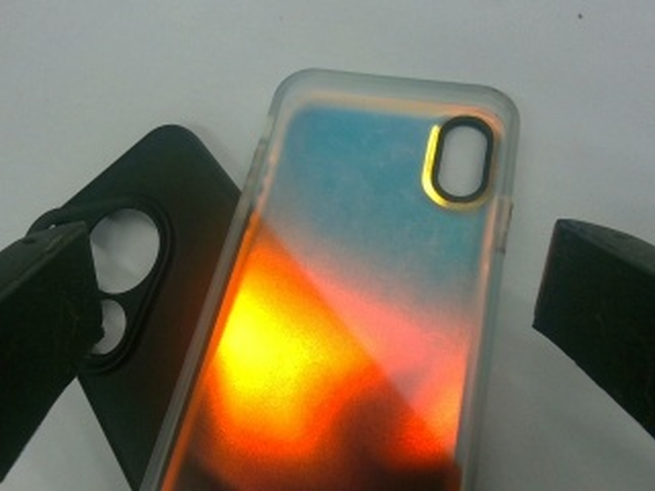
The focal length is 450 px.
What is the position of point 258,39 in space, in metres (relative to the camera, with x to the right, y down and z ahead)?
(-0.027, -0.080, 0.170)

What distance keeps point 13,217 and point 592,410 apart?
206 mm

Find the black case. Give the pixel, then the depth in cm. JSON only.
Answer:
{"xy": [160, 254], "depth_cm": 14.0}

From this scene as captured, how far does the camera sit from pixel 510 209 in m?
0.135

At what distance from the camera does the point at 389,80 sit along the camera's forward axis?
15.3 centimetres

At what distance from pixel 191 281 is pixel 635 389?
110 millimetres

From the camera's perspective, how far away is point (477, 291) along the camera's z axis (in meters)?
0.130

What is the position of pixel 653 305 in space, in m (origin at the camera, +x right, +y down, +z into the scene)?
(0.049, 0.009, 0.071)

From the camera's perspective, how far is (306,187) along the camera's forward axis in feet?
0.480

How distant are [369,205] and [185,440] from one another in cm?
8.8

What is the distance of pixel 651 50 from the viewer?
0.463 feet

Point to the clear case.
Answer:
(344, 297)

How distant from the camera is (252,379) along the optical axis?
125mm

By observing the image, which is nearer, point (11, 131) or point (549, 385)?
point (549, 385)

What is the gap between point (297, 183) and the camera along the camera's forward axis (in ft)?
0.483

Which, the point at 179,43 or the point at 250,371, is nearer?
the point at 250,371

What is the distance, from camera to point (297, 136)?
0.503 ft

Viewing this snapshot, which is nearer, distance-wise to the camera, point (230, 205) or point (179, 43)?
point (230, 205)

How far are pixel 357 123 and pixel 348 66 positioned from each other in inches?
0.97
